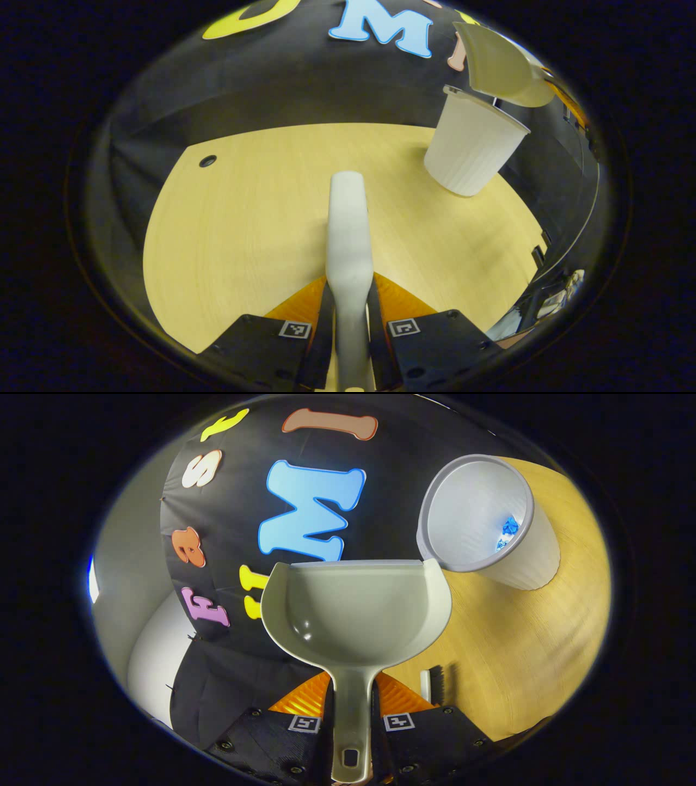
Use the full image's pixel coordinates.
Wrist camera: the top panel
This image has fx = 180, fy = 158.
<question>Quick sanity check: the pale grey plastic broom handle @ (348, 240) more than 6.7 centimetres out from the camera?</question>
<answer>Yes.</answer>
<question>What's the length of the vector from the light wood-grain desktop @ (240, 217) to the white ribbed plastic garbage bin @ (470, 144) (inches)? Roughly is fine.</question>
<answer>roughly 18 inches</answer>
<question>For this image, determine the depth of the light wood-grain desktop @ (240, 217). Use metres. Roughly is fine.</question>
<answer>It's 0.25 metres away.</answer>
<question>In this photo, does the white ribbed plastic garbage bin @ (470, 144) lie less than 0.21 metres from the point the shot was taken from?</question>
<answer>No.</answer>
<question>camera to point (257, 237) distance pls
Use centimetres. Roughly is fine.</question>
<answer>Roughly 23 centimetres.</answer>
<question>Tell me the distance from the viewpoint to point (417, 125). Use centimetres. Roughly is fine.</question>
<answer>Roughly 59 centimetres.</answer>
